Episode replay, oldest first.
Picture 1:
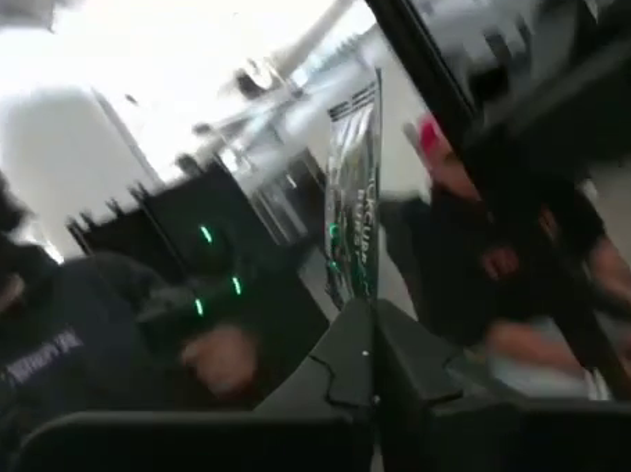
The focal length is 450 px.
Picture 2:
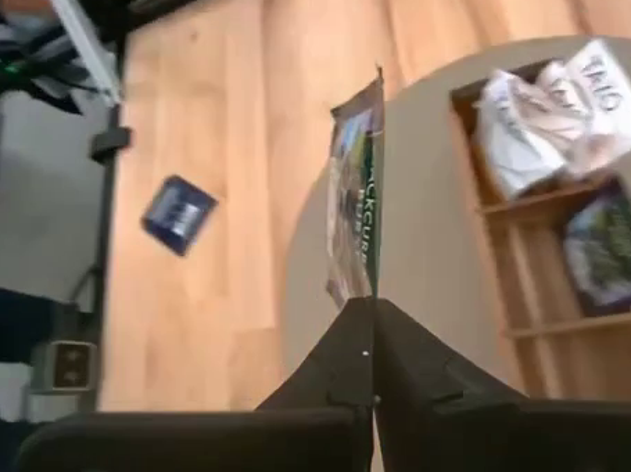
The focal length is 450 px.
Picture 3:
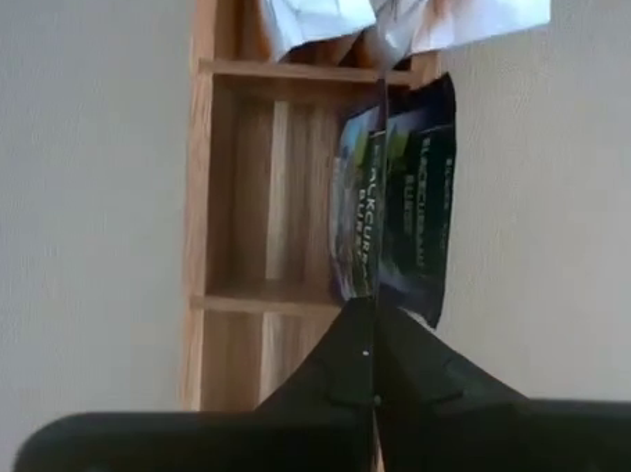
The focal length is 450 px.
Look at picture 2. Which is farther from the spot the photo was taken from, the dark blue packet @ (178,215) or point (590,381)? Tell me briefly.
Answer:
the dark blue packet @ (178,215)
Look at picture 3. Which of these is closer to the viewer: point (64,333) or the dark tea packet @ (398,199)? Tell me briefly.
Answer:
The dark tea packet @ (398,199) is nearer.
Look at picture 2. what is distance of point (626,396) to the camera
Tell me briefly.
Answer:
That's 0.8 feet.
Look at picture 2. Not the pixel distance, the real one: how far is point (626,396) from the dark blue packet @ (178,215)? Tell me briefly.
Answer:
I get 1.3 feet.
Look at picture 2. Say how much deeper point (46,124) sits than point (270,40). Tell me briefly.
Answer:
Approximately 5.5 feet.
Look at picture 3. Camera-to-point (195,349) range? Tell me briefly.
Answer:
I'd say 0.5 feet.
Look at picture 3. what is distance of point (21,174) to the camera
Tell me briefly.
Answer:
Looks like 0.7 feet.
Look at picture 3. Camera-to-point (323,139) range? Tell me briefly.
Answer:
0.6 feet or so.
